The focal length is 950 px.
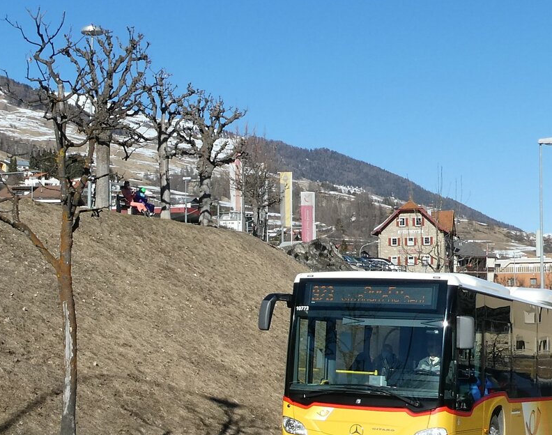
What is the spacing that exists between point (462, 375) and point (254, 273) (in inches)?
906

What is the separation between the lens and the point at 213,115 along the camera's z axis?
43440 mm

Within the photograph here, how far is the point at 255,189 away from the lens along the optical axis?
2440 inches

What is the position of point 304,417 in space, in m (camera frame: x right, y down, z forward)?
(0.42, 2.89, 13.71)

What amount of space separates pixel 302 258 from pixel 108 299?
2431cm

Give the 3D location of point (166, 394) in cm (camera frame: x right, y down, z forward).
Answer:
(-243, 391, 2106)

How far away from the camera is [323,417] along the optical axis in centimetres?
1355

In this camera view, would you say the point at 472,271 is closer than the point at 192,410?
No

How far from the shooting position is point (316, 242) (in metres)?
52.2

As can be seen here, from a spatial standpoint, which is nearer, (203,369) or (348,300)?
(348,300)

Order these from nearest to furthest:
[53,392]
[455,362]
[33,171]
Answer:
[455,362] < [53,392] < [33,171]

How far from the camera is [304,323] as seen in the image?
14197 mm

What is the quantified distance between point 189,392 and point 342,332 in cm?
918

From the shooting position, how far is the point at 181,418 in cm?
2008

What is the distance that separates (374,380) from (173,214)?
34495 millimetres

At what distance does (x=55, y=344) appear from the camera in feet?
68.2

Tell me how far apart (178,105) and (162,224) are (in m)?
8.25

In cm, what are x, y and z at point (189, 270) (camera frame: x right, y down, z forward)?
(-291, 181, 3239)

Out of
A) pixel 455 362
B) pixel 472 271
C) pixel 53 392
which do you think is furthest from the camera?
pixel 472 271

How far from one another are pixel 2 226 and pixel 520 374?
50.4 ft

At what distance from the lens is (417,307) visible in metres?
13.6

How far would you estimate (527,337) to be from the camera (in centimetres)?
1680

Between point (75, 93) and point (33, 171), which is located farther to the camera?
point (33, 171)
